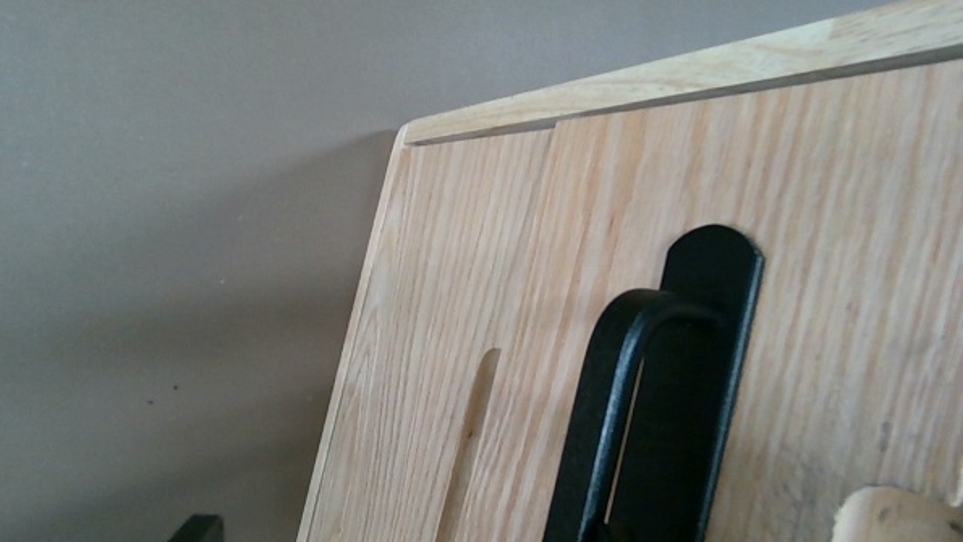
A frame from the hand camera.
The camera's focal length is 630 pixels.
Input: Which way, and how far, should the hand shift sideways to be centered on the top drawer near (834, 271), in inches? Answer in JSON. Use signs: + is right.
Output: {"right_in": 3.9}
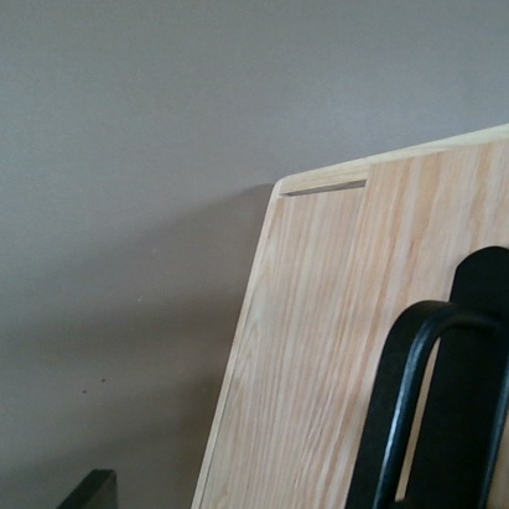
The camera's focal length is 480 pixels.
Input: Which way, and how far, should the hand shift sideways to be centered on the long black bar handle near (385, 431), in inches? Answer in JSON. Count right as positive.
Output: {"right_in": 1.5}
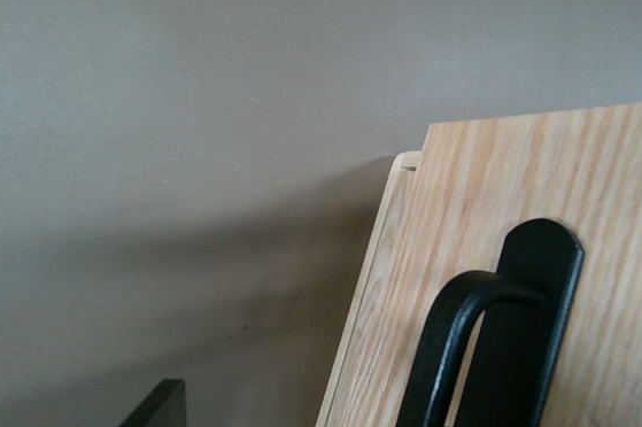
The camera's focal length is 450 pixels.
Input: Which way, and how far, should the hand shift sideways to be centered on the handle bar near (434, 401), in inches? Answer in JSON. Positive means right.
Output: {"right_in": 1.5}
